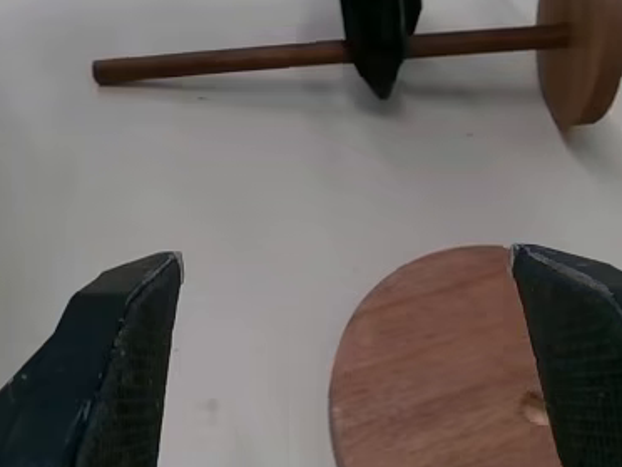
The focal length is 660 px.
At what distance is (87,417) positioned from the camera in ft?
0.199

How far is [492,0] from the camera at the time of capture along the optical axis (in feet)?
1.344

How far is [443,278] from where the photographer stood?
260 millimetres

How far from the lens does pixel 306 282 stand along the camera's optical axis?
26.3cm

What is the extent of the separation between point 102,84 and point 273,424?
194 mm

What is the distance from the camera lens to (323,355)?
0.799 ft

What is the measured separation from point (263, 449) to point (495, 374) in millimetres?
85

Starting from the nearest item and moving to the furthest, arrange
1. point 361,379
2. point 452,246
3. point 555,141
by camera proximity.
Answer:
point 361,379 → point 452,246 → point 555,141

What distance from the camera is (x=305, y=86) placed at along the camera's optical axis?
33.8cm

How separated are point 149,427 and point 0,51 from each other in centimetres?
31.6

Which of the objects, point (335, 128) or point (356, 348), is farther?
point (335, 128)

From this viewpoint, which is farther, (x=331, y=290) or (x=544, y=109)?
(x=544, y=109)

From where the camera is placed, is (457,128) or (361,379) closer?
(361,379)

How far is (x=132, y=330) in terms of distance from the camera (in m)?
0.073

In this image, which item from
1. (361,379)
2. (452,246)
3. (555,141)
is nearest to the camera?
(361,379)

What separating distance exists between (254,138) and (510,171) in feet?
0.400

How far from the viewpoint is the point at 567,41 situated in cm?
32.0

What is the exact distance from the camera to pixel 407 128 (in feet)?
1.071

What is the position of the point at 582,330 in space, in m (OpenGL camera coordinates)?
(0.033, -0.012, -0.082)

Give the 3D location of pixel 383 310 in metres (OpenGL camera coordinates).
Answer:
(0.027, -0.028, -0.247)

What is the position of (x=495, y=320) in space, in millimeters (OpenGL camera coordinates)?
(68, -32, -250)

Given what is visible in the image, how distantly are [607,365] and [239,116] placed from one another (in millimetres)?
263

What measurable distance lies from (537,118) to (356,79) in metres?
0.095
